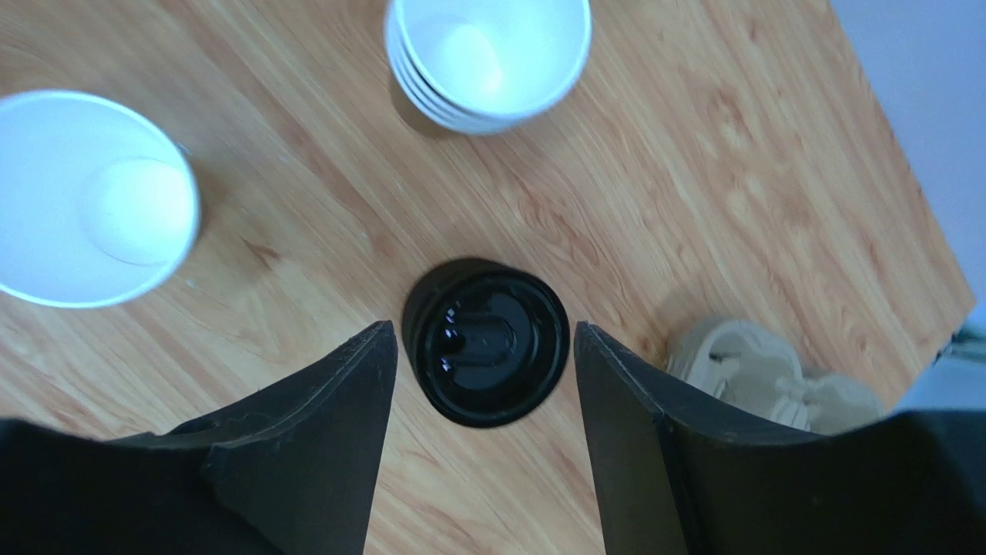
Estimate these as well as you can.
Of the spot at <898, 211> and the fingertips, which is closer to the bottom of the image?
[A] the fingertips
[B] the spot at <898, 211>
A
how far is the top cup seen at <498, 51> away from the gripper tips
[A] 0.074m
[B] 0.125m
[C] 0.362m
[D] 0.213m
D
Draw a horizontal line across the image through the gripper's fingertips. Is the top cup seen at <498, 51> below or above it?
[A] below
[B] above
B
